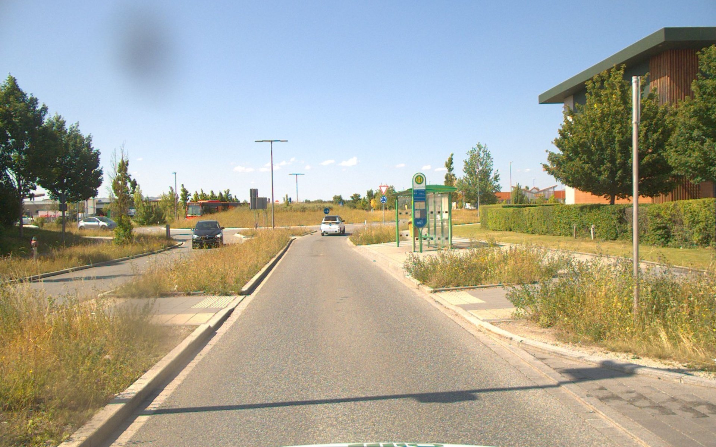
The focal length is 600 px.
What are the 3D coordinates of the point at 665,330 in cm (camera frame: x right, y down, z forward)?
(340, 119, 679)

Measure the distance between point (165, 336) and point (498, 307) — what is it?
17.3ft

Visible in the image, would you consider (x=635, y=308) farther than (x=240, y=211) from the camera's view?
No

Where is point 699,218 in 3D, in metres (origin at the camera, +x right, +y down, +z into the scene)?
(10.22, -0.05, 18.36)

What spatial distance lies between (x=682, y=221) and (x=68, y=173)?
38.3m

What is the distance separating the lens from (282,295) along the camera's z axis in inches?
486

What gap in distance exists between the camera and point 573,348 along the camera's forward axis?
22.3ft

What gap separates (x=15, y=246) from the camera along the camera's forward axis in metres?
32.8

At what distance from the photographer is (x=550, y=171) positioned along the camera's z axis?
26.0 metres

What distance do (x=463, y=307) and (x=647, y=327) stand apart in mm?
3445

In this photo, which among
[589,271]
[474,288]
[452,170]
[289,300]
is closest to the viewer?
[589,271]

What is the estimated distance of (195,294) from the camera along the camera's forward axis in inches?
483

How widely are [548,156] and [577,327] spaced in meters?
19.3

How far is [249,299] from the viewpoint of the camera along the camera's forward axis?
1175 centimetres

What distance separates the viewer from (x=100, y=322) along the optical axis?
751 centimetres

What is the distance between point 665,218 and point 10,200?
40.3 m

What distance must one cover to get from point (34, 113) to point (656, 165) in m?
33.8

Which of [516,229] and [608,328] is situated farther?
[516,229]

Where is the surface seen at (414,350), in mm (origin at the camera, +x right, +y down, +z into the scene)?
(602, 1464, 7093)

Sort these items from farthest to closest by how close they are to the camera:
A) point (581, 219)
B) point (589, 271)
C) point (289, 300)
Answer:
point (581, 219)
point (289, 300)
point (589, 271)

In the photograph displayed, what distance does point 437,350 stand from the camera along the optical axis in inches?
281

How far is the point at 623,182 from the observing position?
2381 centimetres

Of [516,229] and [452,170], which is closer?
[516,229]
